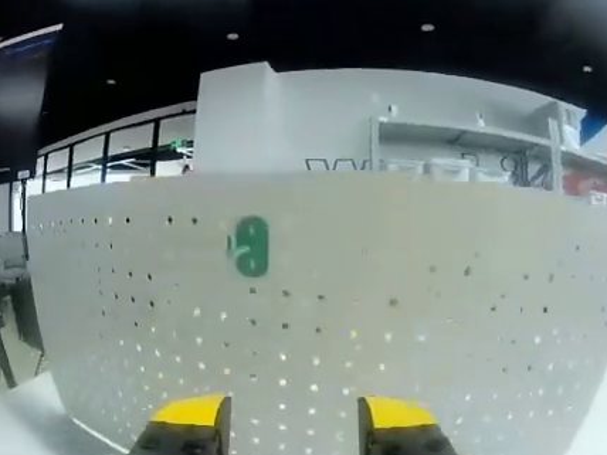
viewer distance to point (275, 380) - 22.0 centimeters
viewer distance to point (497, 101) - 230.9 centimeters
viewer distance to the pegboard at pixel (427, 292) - 19.3 centimeters
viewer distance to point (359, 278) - 20.3 centimeters
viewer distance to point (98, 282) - 25.9 centimeters
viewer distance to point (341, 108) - 267.6 centimeters
